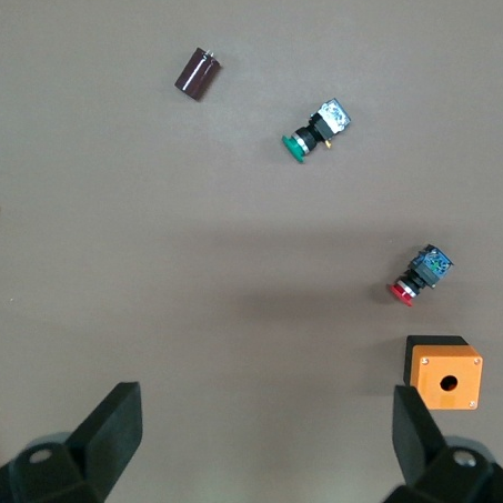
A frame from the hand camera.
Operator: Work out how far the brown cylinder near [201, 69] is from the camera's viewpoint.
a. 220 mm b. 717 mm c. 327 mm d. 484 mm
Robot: d.
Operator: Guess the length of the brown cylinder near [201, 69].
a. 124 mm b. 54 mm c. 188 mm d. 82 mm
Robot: b.
